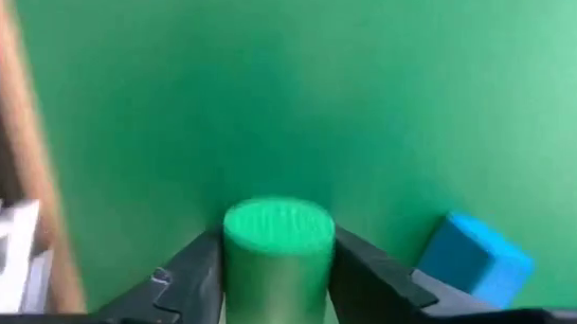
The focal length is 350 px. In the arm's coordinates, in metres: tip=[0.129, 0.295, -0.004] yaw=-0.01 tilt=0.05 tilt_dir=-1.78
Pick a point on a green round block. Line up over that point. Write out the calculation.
Green round block: pixel (278, 259)
Going straight down, the gripper lands at: (283, 243)
Gap right in the picture ≈ -0.003 m
Gap up in the picture ≈ 0.012 m (measured parallel to the ground, though from here the point appears below the landing spot)
Picture right, in the arm's axes = (cos(yaw), sin(yaw)) = (cos(-0.01), sin(-0.01)) = (1.000, -0.010)
Picture up, in the arm's axes = (-sin(yaw), cos(yaw)) = (0.010, 1.000)
Move = gap right * picture right + gap up * picture up = -0.003 * (1.000, -0.010) + 0.012 * (0.010, 1.000) = (-0.003, 0.012) m
Goal = tip + move = (0.129, 0.295) + (-0.003, 0.012) = (0.126, 0.307) m
Distance to move = sqrt((-0.003)^2 + 0.012^2) = 0.012 m
Already lined up (within 0.02 m)? 0.012 < 0.02, so yes
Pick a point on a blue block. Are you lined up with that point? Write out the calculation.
Blue block: pixel (471, 259)
Going straight down, the gripper lands at: (283, 243)
Gap right in the picture ≈ 0.052 m
Gap up in the picture ≈ 0.004 m
Picture right, in the arm's axes = (cos(yaw), sin(yaw)) = (cos(-0.01), sin(-0.01)) = (1.000, -0.010)
Picture up, in the arm's axes = (-sin(yaw), cos(yaw)) = (0.010, 1.000)
Move = gap right * picture right + gap up * picture up = 0.052 * (1.000, -0.010) + 0.004 * (0.010, 1.000) = (0.052, 0.003) m
Goal = tip + move = (0.129, 0.295) + (0.052, 0.003) = (0.181, 0.298) m
Distance to move = sqrt(0.052^2 + 0.003^2) = 0.052 m
Lined up (within 0.02 m)? 0.052 >= 0.02, so no
